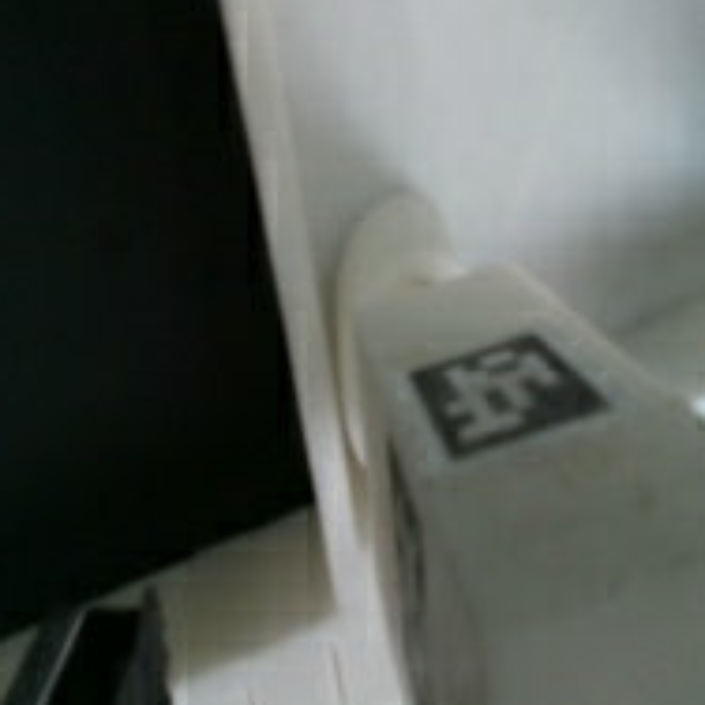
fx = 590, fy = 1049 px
Q1. From this vantage point, how far off is the point at (451, 144) in centimetres?
A1. About 14.3 centimeters

Q2. From this vantage point, how far off is the point at (129, 508) in centimetres?
A2. About 15.8 centimeters

Q3. From this vantage point, how far off is the point at (646, 343) in centimetres?
A3. About 15.1 centimeters

Q4. From this vantage point, how far off is the point at (309, 373) in centimetres?
A4. About 12.6 centimeters

Q5. From this vantage point, how far off is the point at (324, 684) in centimetres?
A5. About 14.2 centimeters

